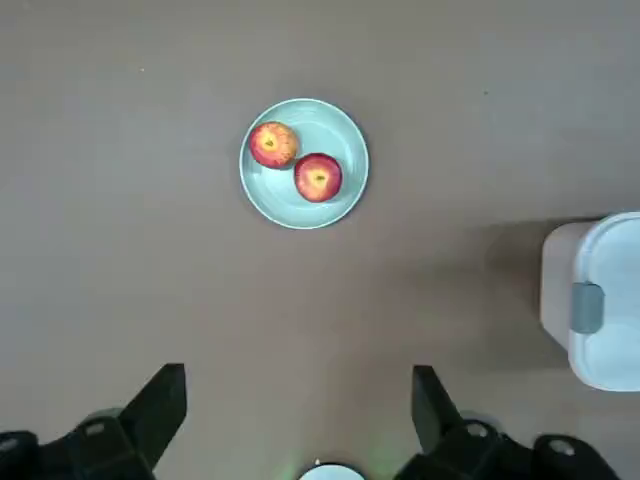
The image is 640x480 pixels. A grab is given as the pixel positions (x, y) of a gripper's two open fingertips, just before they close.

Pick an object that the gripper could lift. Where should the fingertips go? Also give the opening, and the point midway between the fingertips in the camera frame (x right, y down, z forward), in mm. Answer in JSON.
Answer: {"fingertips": [[316, 207], [321, 147]], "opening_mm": 90, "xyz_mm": [-5, -103, 593]}

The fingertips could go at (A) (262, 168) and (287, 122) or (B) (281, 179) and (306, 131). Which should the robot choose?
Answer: A

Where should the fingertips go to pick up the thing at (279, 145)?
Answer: [[262, 171], [289, 119]]

